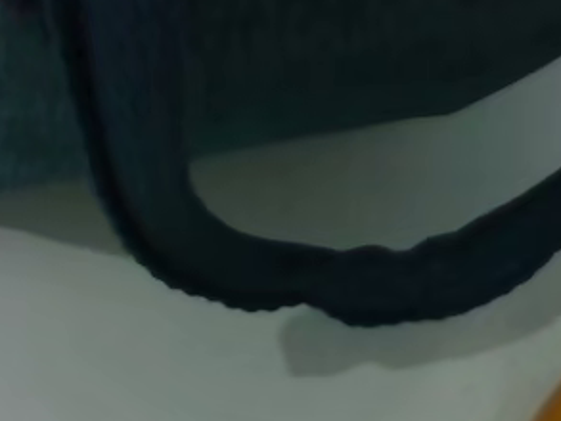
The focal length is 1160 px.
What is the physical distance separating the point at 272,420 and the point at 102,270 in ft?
0.156

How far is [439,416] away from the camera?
0.717ft

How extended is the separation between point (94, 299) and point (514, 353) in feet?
0.275

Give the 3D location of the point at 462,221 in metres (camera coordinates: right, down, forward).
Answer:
(0.039, 0.002, 0.244)

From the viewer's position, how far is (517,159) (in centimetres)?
25.4

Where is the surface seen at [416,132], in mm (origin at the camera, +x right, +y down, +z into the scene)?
(30, -17, 256)

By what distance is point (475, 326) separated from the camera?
0.229 m

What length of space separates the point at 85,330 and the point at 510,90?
0.109 meters

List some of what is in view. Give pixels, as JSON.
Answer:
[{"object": "loop handle", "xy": [483, 249]}]

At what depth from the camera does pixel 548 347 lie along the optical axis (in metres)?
0.227

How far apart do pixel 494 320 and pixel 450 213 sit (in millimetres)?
27

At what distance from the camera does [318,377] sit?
222mm

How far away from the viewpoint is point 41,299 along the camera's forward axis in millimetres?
232

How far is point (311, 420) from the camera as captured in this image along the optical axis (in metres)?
0.218

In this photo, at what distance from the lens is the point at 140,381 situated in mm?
222
